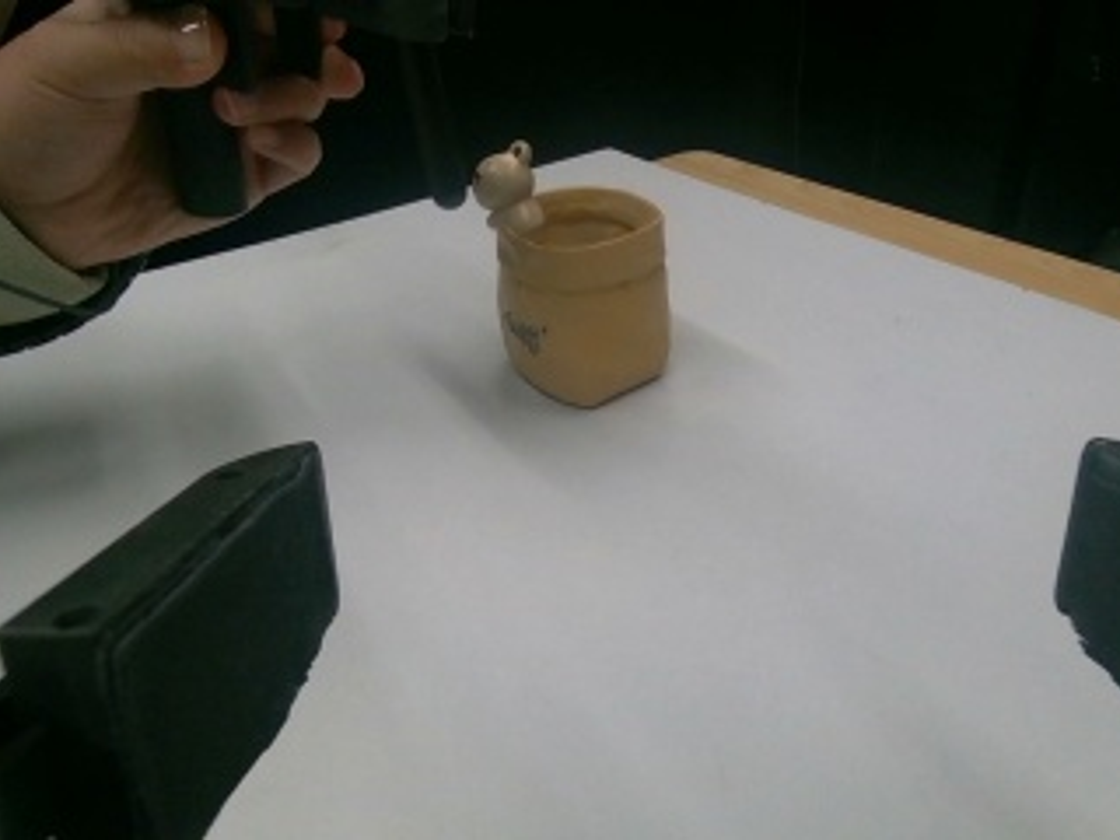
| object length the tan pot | 10.5 centimeters |
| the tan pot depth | 31.4 centimeters |
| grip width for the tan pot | 7.5 centimeters |
